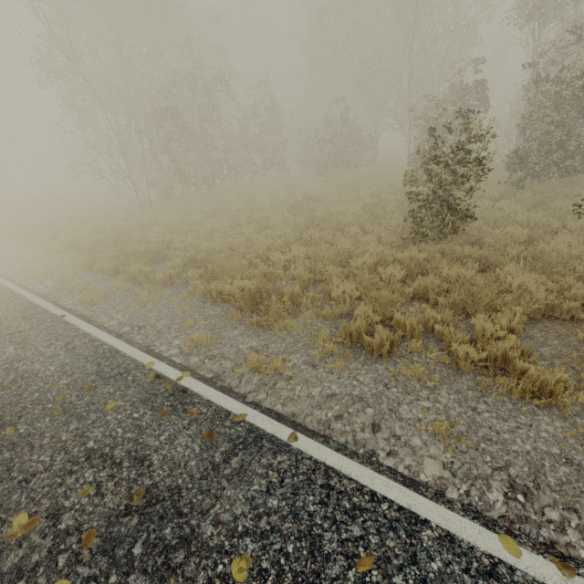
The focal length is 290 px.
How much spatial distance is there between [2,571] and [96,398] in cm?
180

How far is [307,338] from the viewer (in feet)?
16.0

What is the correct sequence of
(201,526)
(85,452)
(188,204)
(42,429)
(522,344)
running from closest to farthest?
1. (201,526)
2. (85,452)
3. (42,429)
4. (522,344)
5. (188,204)

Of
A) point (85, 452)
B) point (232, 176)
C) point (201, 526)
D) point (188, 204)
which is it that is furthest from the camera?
point (232, 176)

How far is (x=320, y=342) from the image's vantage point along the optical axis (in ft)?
15.2

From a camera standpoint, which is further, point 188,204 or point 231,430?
point 188,204

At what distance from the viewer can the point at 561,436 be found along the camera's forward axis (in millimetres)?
2996

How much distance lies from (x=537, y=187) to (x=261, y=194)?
477 inches

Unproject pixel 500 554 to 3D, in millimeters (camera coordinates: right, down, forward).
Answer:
(1520, 1913, 2129)

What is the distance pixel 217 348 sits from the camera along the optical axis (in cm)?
488

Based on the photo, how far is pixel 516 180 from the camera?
1034cm

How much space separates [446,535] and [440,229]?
6.06 meters

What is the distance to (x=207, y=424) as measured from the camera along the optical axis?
11.0 ft

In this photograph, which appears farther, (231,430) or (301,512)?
(231,430)

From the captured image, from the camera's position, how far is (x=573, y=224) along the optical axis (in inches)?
279

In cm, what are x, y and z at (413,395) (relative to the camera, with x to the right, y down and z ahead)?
(151, 129, 363)

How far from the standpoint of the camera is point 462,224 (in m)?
6.57

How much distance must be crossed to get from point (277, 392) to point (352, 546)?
186 centimetres

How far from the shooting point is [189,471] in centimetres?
286

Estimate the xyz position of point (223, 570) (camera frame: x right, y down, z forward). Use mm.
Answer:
(-509, 2059, 2156)

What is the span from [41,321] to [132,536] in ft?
17.6

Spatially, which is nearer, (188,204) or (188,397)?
(188,397)

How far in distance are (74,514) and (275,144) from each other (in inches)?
877
